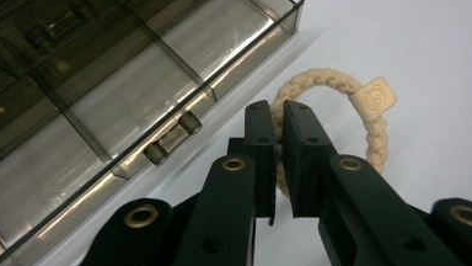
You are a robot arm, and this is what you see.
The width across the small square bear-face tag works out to 1.6 cm.
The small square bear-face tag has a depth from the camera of 10.5 cm.
